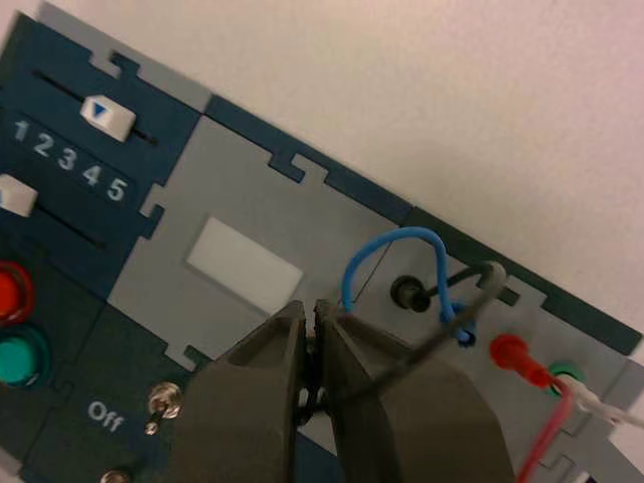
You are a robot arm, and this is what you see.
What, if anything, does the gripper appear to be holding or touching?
The gripper appears to be holding the end of a black wire between its jaws.
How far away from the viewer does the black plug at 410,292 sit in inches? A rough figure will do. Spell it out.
Seven inches.
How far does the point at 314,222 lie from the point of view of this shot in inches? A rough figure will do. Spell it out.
Seven inches.
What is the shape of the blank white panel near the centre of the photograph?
The blank white panel is rectangular.
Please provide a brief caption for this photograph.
Robot gripper above an electronic task board
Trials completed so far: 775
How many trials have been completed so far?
775 trials
